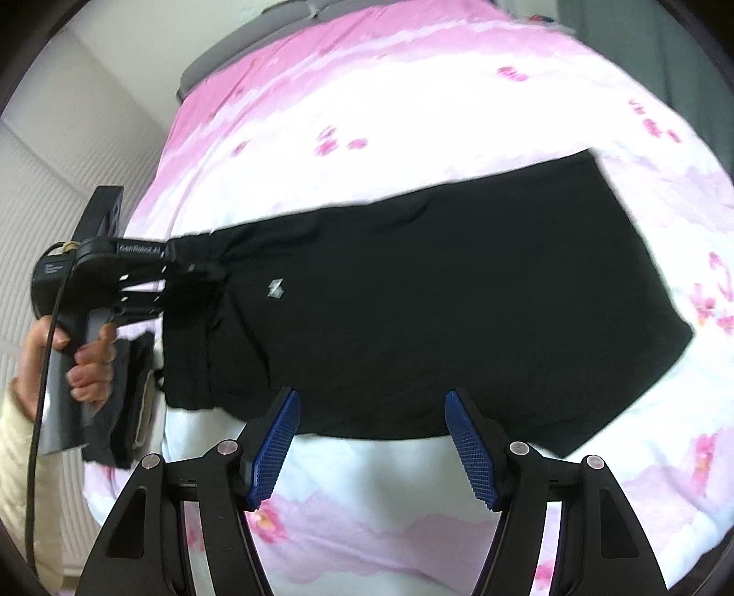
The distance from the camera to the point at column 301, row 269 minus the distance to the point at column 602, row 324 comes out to 4.3 in.
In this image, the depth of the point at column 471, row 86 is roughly 13.0 in.
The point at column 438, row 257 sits 10.2 in from the camera.
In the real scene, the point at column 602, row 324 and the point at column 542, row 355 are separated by 2.7 in, point to point.
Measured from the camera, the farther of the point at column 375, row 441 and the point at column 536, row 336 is the point at column 375, row 441.
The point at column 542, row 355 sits 7.9 in from the camera.
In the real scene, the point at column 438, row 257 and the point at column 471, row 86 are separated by 13.7 in, point to point.
